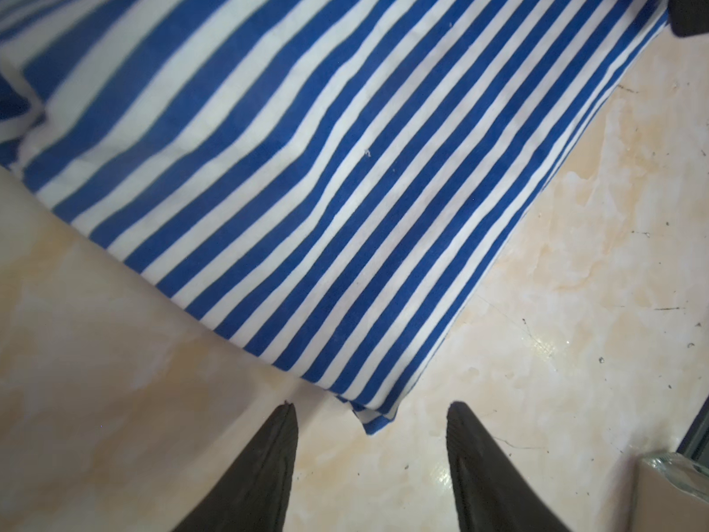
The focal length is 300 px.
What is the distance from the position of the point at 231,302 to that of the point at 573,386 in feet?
0.606

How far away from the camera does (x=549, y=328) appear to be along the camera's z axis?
0.154 m

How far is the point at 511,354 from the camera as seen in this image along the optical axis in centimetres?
14.8

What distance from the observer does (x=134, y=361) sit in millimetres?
101

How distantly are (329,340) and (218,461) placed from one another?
0.057 m

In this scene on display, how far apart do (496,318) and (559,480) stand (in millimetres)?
110

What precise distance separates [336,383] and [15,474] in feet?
0.327

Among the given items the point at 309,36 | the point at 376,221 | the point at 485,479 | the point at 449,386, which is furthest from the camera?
the point at 449,386

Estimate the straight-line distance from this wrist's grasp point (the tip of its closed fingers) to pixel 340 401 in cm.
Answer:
2.9

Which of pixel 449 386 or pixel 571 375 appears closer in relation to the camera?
pixel 449 386

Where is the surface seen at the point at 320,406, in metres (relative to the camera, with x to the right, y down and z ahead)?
(-0.014, 0.053, 0.121)

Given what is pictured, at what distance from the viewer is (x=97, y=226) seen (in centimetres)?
8.8

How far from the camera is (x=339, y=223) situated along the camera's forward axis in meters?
0.105

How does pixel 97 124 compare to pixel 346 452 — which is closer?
pixel 97 124

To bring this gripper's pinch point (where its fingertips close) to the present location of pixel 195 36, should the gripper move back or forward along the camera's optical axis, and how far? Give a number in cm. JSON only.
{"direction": "back", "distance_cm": 2.1}

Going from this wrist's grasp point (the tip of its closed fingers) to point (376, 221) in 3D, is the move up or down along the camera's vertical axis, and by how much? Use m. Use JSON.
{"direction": "up", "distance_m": 0.063}

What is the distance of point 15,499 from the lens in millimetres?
97

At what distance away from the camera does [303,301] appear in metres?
0.108

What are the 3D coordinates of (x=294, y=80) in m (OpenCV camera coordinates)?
(-0.018, -0.051, 0.087)

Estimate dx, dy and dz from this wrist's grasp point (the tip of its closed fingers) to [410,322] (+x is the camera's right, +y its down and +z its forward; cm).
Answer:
(1.9, -2.6, 2.6)

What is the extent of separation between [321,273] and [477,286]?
72mm

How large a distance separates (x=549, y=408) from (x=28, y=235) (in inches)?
9.00

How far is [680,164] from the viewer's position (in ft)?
0.556

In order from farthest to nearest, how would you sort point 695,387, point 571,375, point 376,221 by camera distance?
1. point 695,387
2. point 571,375
3. point 376,221

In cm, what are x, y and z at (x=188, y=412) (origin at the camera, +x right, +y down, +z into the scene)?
(-5.8, 4.8, 10.8)

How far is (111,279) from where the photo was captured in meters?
0.095

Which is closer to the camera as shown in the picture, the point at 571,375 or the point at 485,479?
the point at 485,479
